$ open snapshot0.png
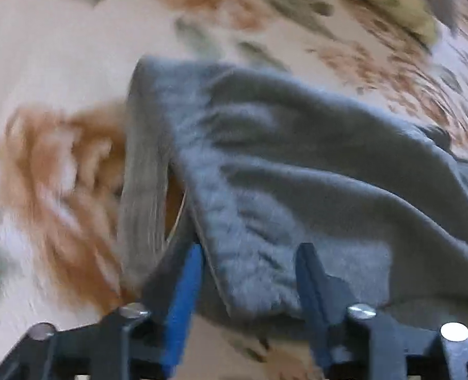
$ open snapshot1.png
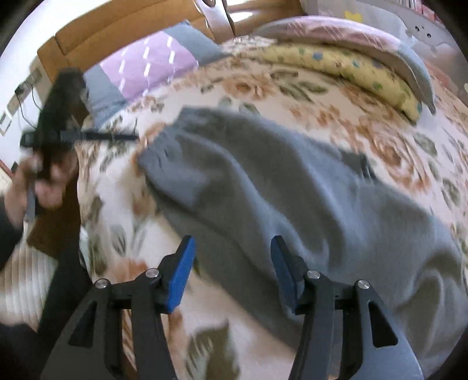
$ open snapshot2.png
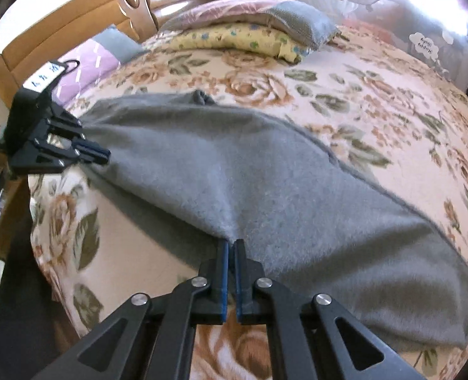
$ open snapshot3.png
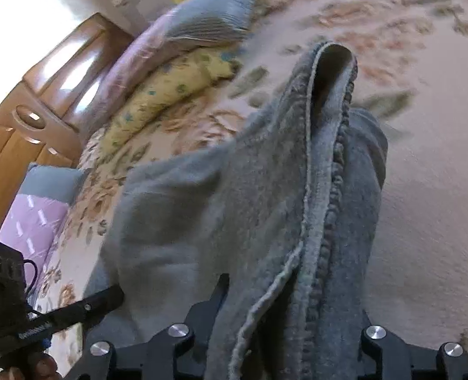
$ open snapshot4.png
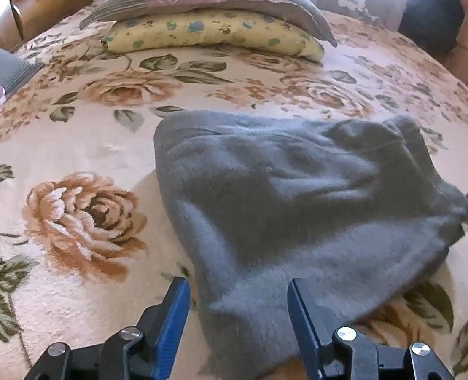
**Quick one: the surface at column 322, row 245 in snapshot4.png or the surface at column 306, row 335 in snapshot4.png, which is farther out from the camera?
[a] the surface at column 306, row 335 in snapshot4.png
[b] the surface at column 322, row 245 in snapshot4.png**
[b] the surface at column 322, row 245 in snapshot4.png

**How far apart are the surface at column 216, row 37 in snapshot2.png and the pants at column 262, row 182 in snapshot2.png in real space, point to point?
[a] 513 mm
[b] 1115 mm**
[a] 513 mm

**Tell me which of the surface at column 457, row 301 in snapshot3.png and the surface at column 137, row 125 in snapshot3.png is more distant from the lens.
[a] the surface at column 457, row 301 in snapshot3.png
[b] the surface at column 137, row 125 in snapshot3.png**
[b] the surface at column 137, row 125 in snapshot3.png

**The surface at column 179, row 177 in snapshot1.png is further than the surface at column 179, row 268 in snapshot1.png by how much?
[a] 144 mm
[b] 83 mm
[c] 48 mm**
[a] 144 mm

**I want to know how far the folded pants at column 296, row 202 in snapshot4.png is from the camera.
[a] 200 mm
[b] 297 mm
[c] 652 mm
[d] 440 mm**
[a] 200 mm

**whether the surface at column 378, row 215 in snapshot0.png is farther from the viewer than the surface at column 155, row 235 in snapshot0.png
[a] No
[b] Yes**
[b] Yes

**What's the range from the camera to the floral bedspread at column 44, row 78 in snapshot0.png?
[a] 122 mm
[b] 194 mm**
[b] 194 mm

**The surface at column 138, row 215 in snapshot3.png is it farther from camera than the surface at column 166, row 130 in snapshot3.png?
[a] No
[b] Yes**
[a] No

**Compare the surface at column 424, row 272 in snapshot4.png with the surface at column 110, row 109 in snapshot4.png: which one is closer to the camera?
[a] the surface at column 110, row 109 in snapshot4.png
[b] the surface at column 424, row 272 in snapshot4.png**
[b] the surface at column 424, row 272 in snapshot4.png

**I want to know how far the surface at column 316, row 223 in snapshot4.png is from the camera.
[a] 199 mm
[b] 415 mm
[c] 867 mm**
[a] 199 mm

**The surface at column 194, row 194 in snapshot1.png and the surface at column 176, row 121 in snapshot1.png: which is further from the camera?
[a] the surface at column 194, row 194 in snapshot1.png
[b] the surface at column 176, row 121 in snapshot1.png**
[b] the surface at column 176, row 121 in snapshot1.png

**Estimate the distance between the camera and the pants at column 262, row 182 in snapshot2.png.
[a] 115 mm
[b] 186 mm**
[b] 186 mm

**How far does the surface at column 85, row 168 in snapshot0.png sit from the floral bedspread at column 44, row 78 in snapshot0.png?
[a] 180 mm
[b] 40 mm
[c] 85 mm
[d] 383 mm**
[c] 85 mm

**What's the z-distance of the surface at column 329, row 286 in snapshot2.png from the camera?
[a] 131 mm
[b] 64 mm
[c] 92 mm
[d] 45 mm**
[a] 131 mm

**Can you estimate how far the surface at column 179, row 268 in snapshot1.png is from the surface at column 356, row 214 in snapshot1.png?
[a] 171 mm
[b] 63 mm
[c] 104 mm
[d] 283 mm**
[a] 171 mm

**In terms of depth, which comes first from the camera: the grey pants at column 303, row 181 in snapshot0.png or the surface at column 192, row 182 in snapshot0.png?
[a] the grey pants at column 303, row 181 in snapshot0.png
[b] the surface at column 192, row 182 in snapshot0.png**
[b] the surface at column 192, row 182 in snapshot0.png

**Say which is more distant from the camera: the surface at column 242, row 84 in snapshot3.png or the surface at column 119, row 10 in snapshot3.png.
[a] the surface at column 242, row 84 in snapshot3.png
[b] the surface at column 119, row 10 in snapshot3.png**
[b] the surface at column 119, row 10 in snapshot3.png

